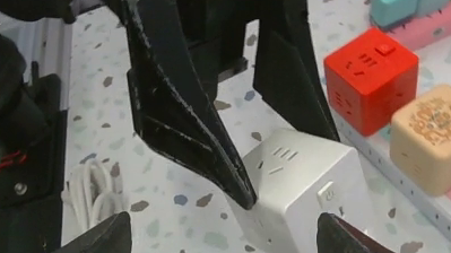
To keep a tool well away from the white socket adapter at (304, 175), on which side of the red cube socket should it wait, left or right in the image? right
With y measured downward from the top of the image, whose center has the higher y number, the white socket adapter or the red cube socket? the white socket adapter
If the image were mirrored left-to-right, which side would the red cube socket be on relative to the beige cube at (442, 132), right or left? right
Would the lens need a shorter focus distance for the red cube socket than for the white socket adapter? no
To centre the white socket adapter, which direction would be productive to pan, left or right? right
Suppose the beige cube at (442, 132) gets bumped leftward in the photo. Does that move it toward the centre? yes
